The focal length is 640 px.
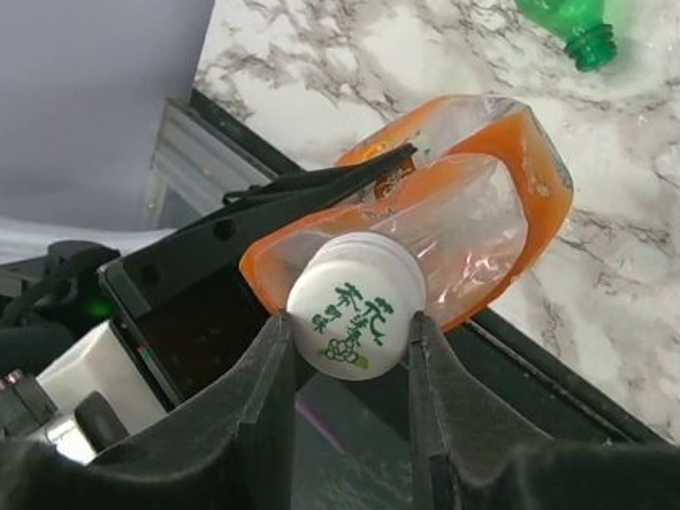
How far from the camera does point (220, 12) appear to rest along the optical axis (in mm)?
696

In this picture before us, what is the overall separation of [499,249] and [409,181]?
0.115 feet

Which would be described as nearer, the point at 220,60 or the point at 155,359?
the point at 155,359

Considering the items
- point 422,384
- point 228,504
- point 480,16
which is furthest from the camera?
point 480,16

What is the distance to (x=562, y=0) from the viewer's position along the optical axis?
14.90 inches

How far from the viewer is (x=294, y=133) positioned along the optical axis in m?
0.628

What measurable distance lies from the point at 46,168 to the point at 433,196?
2.106ft

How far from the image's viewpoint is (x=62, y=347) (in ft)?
0.958

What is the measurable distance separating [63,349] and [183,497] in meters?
0.266

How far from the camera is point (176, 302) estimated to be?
0.811ft

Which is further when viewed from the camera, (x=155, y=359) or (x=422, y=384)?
(x=155, y=359)

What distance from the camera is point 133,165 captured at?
78.9 cm

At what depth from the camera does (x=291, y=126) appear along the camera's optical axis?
0.631 metres

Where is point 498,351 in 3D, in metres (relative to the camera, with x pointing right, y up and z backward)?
(0.123, -0.075, -0.487)

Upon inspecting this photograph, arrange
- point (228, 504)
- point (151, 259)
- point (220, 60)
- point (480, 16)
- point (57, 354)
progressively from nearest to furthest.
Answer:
1. point (228, 504)
2. point (151, 259)
3. point (57, 354)
4. point (480, 16)
5. point (220, 60)

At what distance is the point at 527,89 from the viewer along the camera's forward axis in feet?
1.476

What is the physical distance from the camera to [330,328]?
14.3 cm

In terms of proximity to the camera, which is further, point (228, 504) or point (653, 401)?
point (653, 401)

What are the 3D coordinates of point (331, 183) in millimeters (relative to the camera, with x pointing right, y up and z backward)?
(-3, 28, -251)

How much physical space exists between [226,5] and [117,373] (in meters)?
0.546

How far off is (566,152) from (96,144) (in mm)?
539

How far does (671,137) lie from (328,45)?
0.321 m

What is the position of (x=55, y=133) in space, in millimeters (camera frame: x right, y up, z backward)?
(-308, 133, -706)
